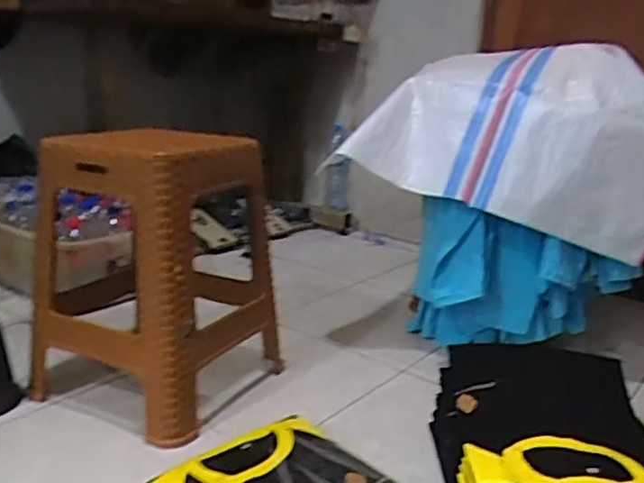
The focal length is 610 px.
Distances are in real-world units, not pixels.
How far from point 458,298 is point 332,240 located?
2.957ft

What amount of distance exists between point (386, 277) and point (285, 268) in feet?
0.904

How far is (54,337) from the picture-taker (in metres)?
1.021

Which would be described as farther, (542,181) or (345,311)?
(345,311)

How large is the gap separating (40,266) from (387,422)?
2.119 ft

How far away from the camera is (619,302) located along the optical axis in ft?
5.313

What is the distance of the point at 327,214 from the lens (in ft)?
7.106

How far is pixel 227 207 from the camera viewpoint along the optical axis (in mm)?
2074

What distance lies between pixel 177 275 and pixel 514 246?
656 millimetres

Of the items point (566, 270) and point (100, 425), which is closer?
point (100, 425)

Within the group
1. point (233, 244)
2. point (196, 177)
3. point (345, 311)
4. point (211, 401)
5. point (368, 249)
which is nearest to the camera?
point (196, 177)

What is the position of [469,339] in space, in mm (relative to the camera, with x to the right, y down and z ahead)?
(321, 212, 1320)

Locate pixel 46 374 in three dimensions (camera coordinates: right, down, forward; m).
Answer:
(-0.486, 0.235, 1.099)

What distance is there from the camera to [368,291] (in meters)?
1.634

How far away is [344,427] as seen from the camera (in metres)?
1.001

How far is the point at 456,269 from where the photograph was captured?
1.245 meters

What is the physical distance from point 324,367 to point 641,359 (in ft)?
2.487

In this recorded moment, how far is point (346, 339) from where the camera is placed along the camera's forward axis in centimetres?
134.2

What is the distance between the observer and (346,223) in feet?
7.157

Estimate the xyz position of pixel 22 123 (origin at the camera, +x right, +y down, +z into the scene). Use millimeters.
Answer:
(-875, -346, 1821)

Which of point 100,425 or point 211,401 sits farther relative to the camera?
point 211,401

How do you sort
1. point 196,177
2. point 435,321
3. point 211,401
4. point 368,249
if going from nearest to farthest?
point 196,177 → point 211,401 → point 435,321 → point 368,249

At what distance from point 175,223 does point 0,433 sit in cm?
44.4
